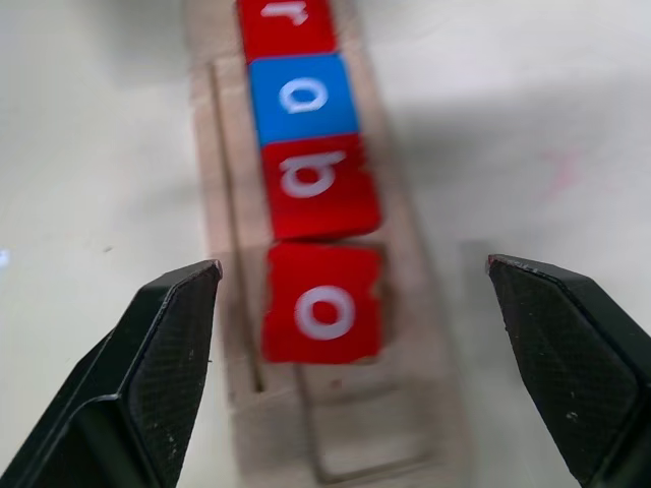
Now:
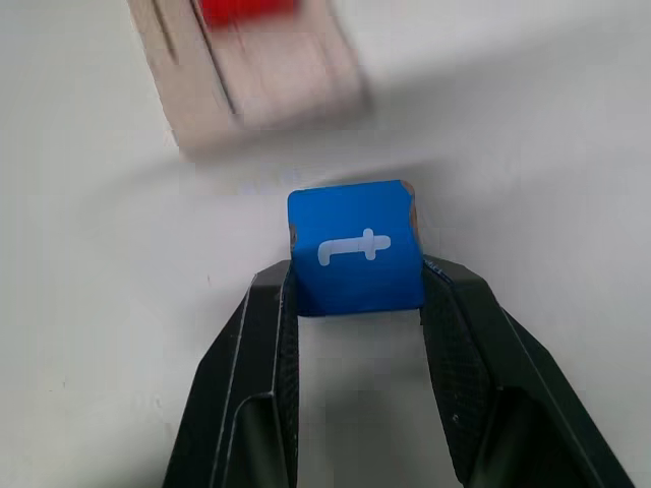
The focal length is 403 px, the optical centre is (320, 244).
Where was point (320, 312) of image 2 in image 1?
on the gripper
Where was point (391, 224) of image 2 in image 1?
moved
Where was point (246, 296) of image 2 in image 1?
on the gripper
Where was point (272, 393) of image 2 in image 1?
on the gripper
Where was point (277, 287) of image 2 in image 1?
on the gripper
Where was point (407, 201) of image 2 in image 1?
moved
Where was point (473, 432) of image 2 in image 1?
on the gripper
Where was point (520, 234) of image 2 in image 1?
out of view
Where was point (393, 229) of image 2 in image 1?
moved
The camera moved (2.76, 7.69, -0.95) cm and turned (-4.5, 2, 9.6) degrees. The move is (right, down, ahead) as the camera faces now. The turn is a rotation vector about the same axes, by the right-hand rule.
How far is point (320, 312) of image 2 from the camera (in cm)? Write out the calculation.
In image 1: it moves with the camera, so can't triangulate
Estimated depth ≈ 9.1 cm
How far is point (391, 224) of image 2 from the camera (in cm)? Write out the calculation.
In image 1: it moved, so can't triangulate
Estimated depth ≈ 9.3 cm
